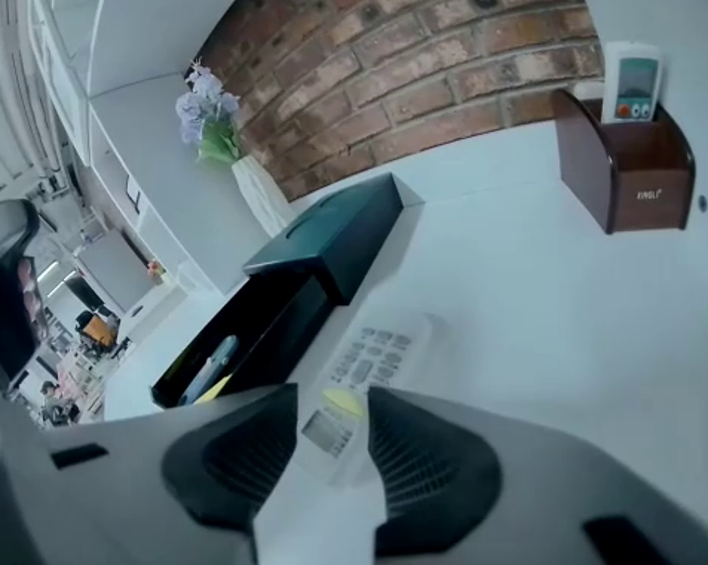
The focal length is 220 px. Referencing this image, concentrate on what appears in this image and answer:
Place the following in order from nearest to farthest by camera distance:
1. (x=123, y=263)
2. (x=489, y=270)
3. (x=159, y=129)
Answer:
(x=489, y=270) → (x=159, y=129) → (x=123, y=263)

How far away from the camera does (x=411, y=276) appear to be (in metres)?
0.232

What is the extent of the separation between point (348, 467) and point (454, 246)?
0.227 metres

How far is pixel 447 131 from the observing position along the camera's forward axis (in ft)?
1.108

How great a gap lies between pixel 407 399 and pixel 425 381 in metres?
0.054

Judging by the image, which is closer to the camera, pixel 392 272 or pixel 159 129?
pixel 392 272

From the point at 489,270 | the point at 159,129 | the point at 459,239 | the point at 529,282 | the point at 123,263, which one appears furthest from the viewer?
the point at 123,263

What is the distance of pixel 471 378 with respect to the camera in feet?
0.423

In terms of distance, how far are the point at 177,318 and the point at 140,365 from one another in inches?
6.19

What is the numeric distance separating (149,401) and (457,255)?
481 mm

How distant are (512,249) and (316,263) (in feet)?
0.629

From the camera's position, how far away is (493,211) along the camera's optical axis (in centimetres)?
26.1

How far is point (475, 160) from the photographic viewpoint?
291 millimetres

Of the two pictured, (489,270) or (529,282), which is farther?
(489,270)

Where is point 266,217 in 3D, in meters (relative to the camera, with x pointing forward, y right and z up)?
(0.418, -0.174, 0.132)

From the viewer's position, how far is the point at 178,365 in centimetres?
20.5

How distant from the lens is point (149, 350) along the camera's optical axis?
0.399 m

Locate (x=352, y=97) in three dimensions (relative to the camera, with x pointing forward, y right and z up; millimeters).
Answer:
(351, 5, 349)

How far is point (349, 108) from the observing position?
0.370 m

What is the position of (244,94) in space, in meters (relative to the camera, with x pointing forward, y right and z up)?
(0.401, -0.252, 0.455)

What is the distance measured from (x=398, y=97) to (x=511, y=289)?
0.370 m

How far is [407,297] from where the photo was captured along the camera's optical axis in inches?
8.31

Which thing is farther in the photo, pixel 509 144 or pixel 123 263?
pixel 123 263
